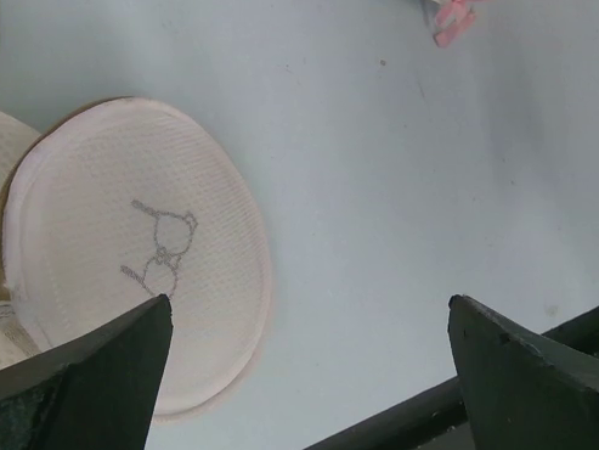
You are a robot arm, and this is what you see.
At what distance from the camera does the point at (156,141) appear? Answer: about 252 mm
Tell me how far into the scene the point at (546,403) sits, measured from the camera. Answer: about 85 mm
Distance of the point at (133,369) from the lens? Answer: about 117 mm
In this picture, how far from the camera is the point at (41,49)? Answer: about 268 mm
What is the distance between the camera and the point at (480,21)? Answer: about 361 mm
